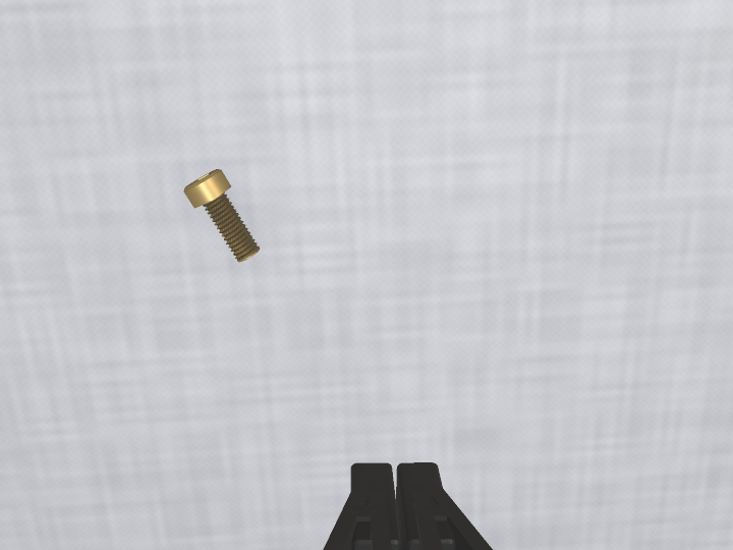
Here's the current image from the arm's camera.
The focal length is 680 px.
camera range to the bolt located at (222, 212):
7.7 in
distance from camera to the surface at (19, 549):
9.4 in
the surface at (184, 476) depth estimate:
9.1 in
the surface at (402, 283) depth value:
8.4 in
the surface at (496, 406) z-depth:
9.0 in
the surface at (583, 418) distance from viewpoint:
9.1 in
the surface at (304, 423) z-depth:
9.0 in
